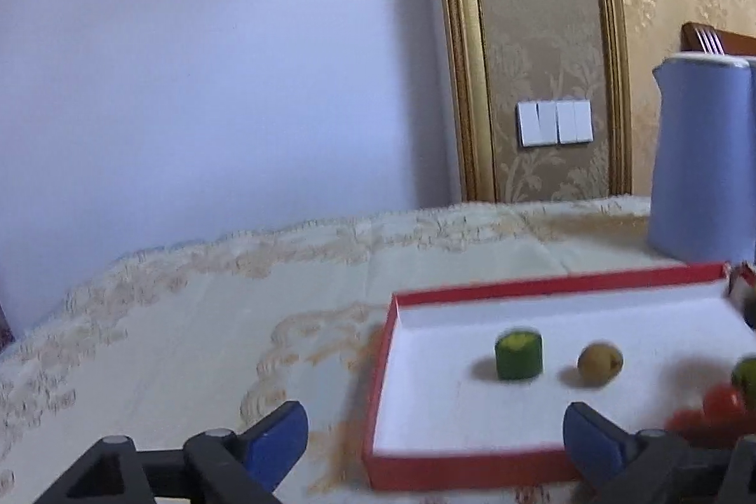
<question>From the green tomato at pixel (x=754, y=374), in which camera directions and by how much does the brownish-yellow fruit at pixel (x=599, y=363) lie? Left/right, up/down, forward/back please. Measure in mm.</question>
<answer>94 millimeters to the left, then 5 millimeters up, then 51 millimeters forward</answer>
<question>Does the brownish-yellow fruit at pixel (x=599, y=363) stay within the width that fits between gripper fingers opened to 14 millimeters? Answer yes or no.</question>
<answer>no</answer>
